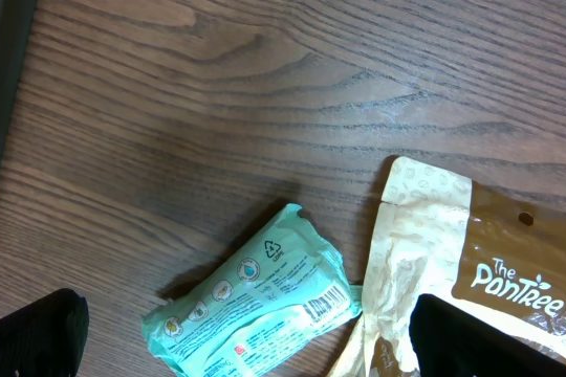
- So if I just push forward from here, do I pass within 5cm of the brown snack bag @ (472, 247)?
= No
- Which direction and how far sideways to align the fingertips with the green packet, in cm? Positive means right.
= +1.9
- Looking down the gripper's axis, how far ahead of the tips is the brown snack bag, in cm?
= 7.1
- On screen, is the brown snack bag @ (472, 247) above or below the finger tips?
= Above
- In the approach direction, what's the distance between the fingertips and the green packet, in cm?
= 7.7
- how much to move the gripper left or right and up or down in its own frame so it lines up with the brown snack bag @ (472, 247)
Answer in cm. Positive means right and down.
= (+11.7, +3.1)
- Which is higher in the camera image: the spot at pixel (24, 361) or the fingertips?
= The fingertips
